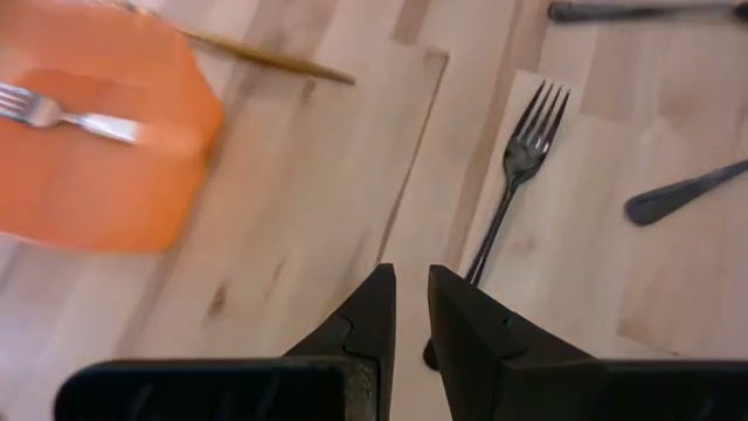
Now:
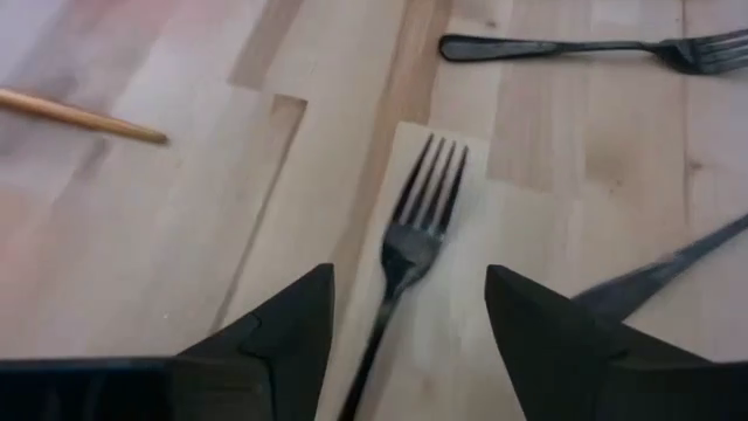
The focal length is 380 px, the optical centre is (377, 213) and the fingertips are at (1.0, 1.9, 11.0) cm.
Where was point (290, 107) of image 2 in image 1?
[437, 58]
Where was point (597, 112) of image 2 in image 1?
[675, 63]
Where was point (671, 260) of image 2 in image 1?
[717, 174]
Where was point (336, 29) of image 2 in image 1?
out of view
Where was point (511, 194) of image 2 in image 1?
[598, 125]
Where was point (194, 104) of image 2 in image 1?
[369, 55]
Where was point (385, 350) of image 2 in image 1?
[506, 219]
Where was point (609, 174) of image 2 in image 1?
[677, 111]
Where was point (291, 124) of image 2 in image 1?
[439, 70]
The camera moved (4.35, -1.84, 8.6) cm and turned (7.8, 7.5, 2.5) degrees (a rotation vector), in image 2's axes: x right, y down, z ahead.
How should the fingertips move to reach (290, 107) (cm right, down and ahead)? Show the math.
Match in image 1: (437, 58)
Lens distortion: small
Corrected for the turn = (437, 58) rotated by (-7.8, -7.5, -2.5) degrees = (380, 116)
Disparity in x = 380 − 290 = 90 px
Pixels from centre = 380 − 377 = 3 px
Depth = (focal length × move right − pixels from centre × move ahead) / disparity = (380 × 4.35 − 3 × 8.6) / 90 = (1653 − 25.8) / 90 = 1627.2 / 90 = 18.1 cm
Right of the camera = (x − centre x) × depth / focal length = (290 − 377) × 18.1 / 380 = -4.1 cm
Down from the camera = (y − centre y) × depth / focal length = (107 − 213) × 18.1 / 380 = -5.0 cm
From the fingertips = (right, down, depth) − fingertips = (-4.1, -5.0, 18.1) − (1.0, 1.9, 11.0) = (-5.1, -6.9, 7.1) cm
Is that point where the fingertips would close? no
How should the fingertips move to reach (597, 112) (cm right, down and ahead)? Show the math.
Match in image 1: (675, 63)
Lens distortion: small, but there's too little parallax to triangulate reliably
Depth by eye ≈ 18.2 cm
Right of the camera ≈ 10.7 cm
Down from the camera ≈ -4.9 cm
From the fingertips = (right, down, depth) − fingertips = (10.7, -4.9, 18.2) − (1.0, 1.9, 11.0) = (9.7, -6.8, 7.2) cm
Is that point where the fingertips would close? no
